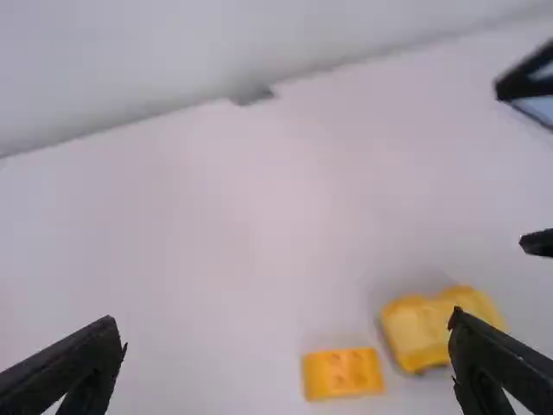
Question: From the wrist camera's point of view, how high or low is the yellow block at <348, 372> relative to the gripper's aim, in inches?
Answer: down: 5.9 in

Question: How much further along its pointing direction must the tool tip go to reach the level of the yellow block at <348, 372>, in inches?
Answer: about 4.1 in

Question: In order to align with the yellow block at <348, 372>, should the arm translate left or right?
Answer: right

